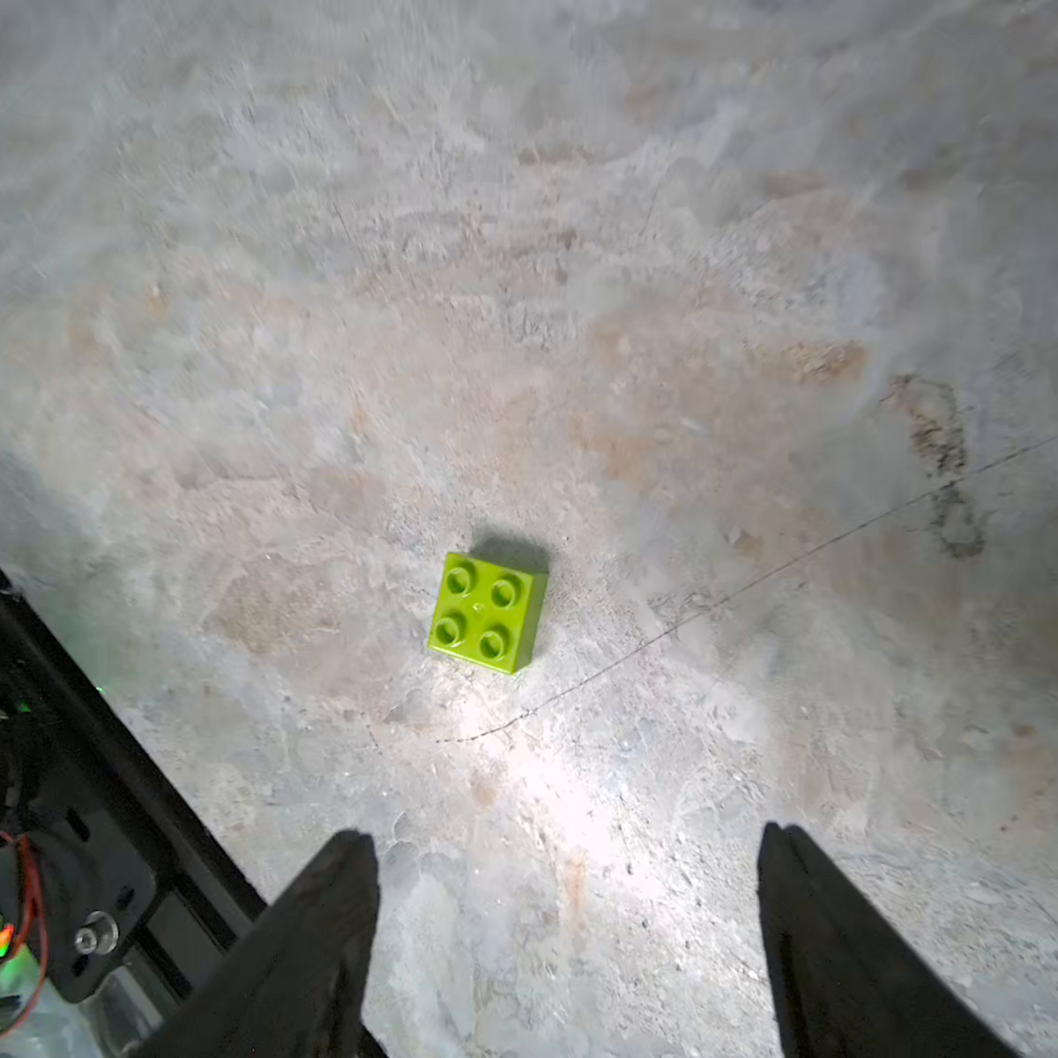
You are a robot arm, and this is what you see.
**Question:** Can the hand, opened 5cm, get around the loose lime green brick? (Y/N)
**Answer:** Y.

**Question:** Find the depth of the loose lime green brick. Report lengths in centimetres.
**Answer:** 19.8cm.

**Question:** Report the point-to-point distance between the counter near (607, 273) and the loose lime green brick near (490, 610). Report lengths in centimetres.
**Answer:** 11.7cm.

